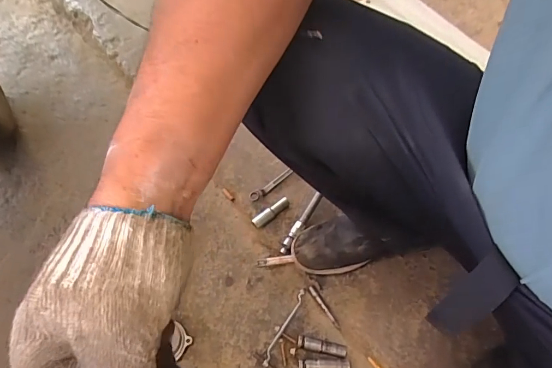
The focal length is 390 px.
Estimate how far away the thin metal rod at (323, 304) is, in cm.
65.2
